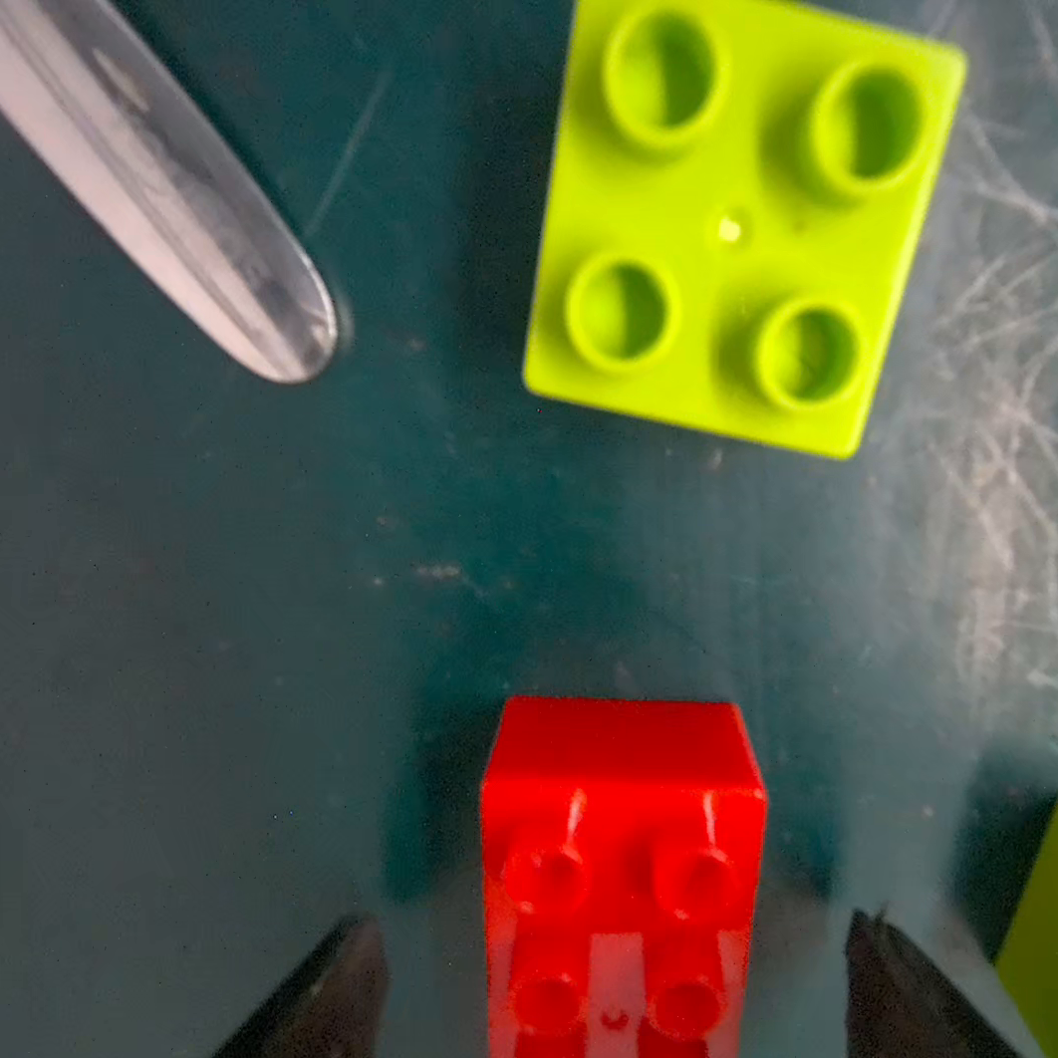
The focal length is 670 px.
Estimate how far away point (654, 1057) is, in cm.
8.0
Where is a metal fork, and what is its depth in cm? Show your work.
Pixel: (133, 175)
Endpoints: (85, 211), (202, 112)
Apparent size = sqrt((202 - 85)^2 + (211 - 112)^2) = 153 px
Actual size: about 1.6 cm
Depth = focal length * actual size / apparent size = 670 * 1.6 / 153 = 7.0 cm
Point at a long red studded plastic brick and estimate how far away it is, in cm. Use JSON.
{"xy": [620, 962], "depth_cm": 7.7}
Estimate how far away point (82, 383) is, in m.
0.079
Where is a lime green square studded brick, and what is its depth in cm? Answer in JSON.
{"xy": [744, 222], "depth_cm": 6.2}
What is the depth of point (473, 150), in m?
0.074
